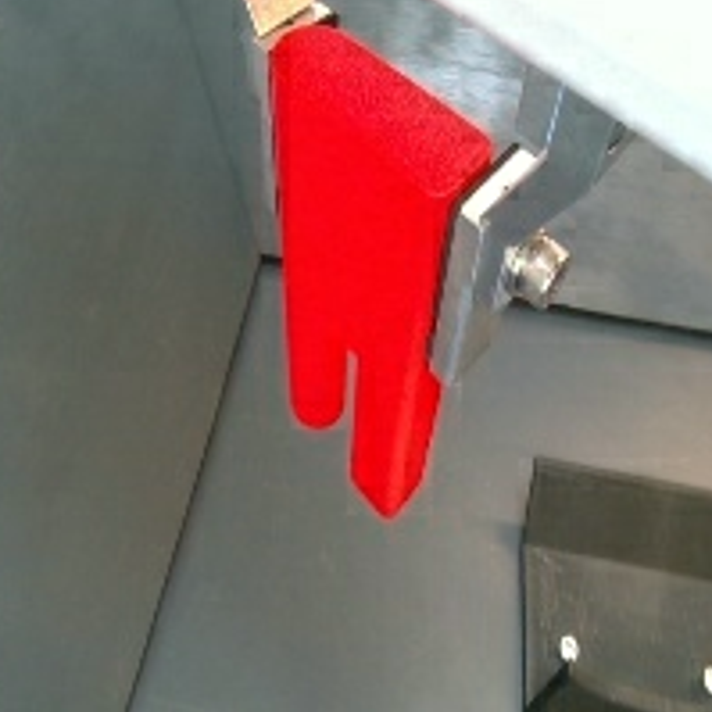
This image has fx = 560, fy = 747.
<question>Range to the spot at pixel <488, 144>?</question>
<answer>roughly 113 mm</answer>
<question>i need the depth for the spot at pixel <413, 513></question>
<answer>roughly 352 mm</answer>
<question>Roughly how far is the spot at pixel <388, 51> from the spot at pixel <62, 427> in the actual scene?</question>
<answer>roughly 298 mm</answer>
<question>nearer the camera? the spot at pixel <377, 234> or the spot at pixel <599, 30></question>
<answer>the spot at pixel <599, 30></answer>
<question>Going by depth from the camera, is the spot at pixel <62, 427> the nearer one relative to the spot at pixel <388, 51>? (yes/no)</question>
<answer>yes</answer>
